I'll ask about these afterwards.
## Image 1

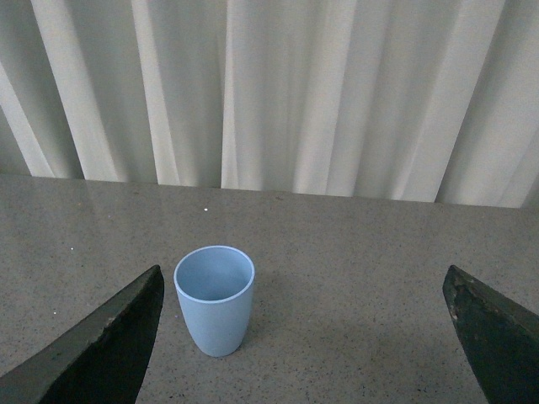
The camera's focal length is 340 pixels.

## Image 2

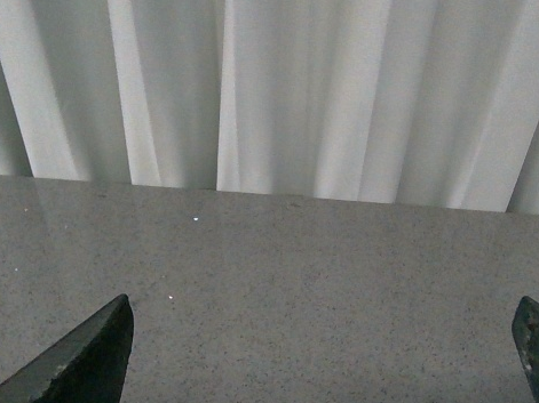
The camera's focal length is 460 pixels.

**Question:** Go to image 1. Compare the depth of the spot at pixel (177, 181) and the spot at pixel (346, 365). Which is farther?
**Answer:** Farther: the spot at pixel (177, 181)

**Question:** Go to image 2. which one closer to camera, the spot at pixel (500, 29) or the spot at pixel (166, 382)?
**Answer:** I'd say the spot at pixel (166, 382).

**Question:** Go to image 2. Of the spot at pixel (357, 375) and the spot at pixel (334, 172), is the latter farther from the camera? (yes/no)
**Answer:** Yes.

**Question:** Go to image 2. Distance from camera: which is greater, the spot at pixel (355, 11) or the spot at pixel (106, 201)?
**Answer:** The spot at pixel (106, 201), it's more distant.

